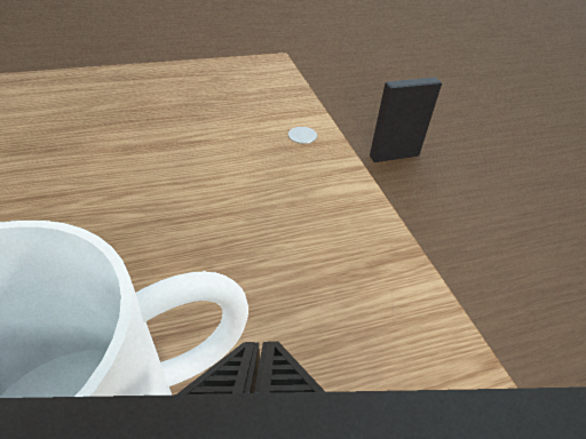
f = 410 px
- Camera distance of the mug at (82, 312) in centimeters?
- 17.0 centimetres.
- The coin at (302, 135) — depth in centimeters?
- 33.3 centimetres.
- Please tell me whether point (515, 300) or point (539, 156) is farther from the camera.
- Point (539, 156).
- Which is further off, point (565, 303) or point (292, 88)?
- Point (565, 303).
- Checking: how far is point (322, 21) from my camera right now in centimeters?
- 264.8 centimetres.
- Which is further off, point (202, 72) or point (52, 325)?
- Point (202, 72).
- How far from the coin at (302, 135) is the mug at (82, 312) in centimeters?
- 21.6 centimetres.
